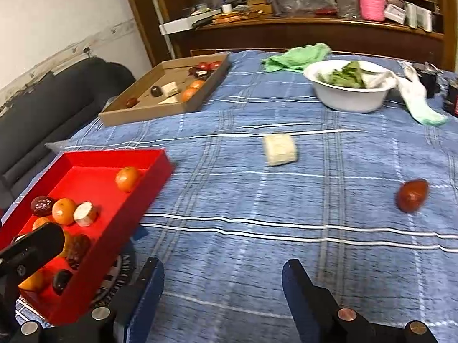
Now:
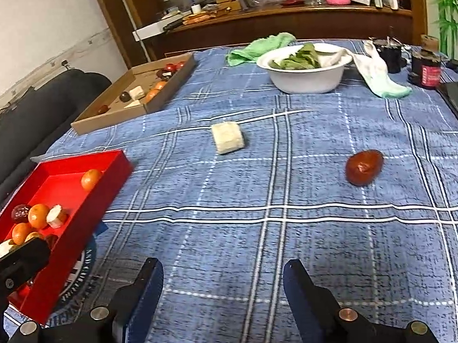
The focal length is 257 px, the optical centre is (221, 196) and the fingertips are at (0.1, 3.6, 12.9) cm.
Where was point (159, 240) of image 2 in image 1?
[211, 252]
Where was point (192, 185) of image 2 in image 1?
[243, 195]
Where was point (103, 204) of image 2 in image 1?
[142, 206]
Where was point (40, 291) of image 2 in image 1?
[71, 299]
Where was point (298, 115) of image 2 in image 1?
[349, 135]
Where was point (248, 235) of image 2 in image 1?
[307, 254]
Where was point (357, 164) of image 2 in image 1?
[409, 192]
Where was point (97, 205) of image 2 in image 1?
[136, 208]
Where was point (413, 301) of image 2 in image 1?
[452, 322]
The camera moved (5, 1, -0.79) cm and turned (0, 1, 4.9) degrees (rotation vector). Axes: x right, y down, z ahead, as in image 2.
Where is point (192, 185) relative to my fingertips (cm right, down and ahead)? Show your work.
In image 1: (243, 195)
Lens distortion: small
With the camera's turn undone = (243, 195) rotated by (0, -1, -4.9) degrees = (238, 193)
Parallax in x = 238 - 192 = 46 px
Pixels from centre = 238 - 221 = 17 px
Depth = (focal length · move right - pixels from centre · move ahead) / parallax = (257 · 5 - 17 · (-0.79)) / 46 = (1285 - (-13.43)) / 46 = 1298.43 / 46 = 28.2 cm
Right of the camera ≈ -3.3 cm
Down from the camera ≈ -1.3 cm
Offset = (right, down, depth) - fingertips = (-3.3, -1.3, 28.2) - (0.1, 3.6, 12.9) = (-3.4, -4.9, 15.3) cm
Would the fingertips close on that exact spot? no
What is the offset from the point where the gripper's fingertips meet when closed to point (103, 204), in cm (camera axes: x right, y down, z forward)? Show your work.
In image 1: (142, 206)
Lens distortion: too large to triangulate
Estimated depth ≈ 28.6 cm
Right of the camera ≈ -14.3 cm
Down from the camera ≈ 0.9 cm
Offset = (right, down, depth) - fingertips = (-14.3, 0.9, 28.6) - (0.1, 3.6, 12.9) = (-14.4, -2.7, 15.7) cm
Would the fingertips close on that exact spot? no
